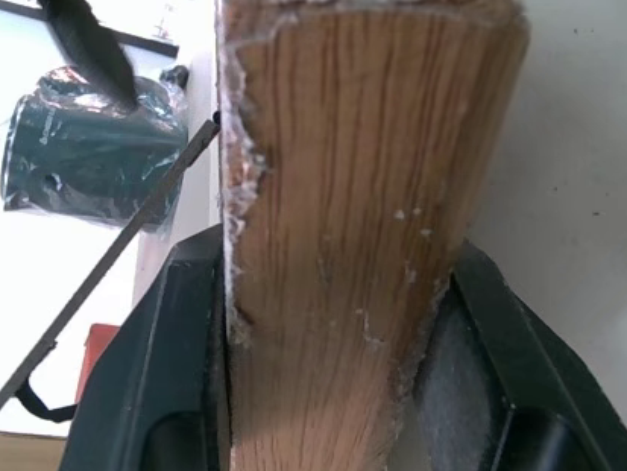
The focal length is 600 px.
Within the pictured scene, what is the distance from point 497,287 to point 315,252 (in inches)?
1.11

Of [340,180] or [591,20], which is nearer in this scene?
[340,180]

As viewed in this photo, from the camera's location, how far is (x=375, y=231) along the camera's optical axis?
0.214 ft

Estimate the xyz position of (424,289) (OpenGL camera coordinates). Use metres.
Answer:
(0.013, -0.006, -0.072)

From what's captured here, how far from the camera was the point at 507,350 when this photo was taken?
7.1 centimetres

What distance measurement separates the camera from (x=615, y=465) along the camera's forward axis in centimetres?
6.7

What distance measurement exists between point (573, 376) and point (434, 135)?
0.112ft

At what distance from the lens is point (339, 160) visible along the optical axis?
61 millimetres

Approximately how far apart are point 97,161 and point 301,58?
416mm

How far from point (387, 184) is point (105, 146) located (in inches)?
16.42

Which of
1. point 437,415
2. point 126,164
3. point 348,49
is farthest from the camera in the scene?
point 126,164

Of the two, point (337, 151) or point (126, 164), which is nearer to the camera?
point (337, 151)

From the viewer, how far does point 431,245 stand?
0.221 ft

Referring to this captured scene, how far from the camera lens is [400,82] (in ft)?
0.190

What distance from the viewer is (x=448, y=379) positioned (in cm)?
7.9

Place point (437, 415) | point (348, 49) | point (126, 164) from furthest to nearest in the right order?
point (126, 164), point (437, 415), point (348, 49)

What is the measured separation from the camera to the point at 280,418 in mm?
87

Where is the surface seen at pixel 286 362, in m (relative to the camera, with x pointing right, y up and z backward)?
(-0.004, -0.016, -0.077)

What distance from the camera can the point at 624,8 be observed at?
0.102m

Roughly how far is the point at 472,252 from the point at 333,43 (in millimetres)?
43

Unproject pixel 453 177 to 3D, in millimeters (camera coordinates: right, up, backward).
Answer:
(14, 6, -63)

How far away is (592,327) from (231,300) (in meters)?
0.056

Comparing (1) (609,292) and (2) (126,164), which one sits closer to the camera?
(1) (609,292)
